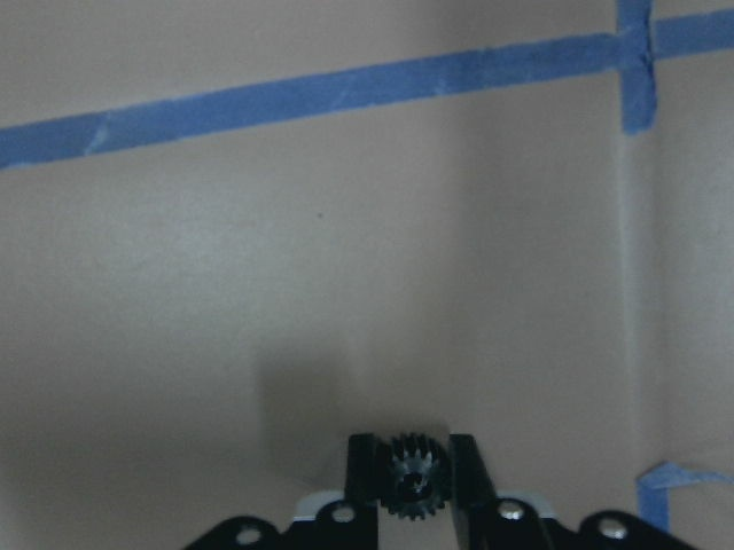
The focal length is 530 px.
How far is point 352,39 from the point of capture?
0.443ft

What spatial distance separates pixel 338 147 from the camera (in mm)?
140

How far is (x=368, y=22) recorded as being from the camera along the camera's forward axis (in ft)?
0.442

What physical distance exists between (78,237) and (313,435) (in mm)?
85

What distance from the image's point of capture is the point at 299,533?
0.105 m

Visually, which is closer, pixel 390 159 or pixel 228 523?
pixel 228 523

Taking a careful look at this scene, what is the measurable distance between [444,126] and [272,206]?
0.166ft

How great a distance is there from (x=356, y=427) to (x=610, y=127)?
11.0cm

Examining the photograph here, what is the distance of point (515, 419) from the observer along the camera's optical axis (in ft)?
0.524

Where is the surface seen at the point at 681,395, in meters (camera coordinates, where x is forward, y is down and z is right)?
(0.162, 0.036, 0.095)

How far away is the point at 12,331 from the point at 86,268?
0.028 meters

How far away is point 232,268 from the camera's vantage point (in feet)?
0.475

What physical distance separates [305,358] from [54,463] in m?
0.079

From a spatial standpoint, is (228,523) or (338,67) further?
(338,67)

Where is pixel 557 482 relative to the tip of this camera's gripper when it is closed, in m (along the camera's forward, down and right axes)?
(0.005, 0.007, 0.046)

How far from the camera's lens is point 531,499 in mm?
116

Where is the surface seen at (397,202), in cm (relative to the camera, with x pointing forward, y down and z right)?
(14.4, -2.0, 0.7)

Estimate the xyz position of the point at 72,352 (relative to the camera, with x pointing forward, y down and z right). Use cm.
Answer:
(14.6, 2.1, -8.2)

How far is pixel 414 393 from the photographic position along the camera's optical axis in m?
0.156

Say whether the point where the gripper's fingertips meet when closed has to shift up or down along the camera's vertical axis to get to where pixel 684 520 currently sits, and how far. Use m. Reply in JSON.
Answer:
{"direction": "down", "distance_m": 0.021}

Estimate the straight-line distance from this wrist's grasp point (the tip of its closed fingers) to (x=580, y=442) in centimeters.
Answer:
5.3

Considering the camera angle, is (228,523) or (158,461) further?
(158,461)

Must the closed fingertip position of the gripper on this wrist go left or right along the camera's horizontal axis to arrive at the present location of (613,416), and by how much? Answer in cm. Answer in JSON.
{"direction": "right", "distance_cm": 6.1}

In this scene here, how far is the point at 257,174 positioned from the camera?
0.460 ft

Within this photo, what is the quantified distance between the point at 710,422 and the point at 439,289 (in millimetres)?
97
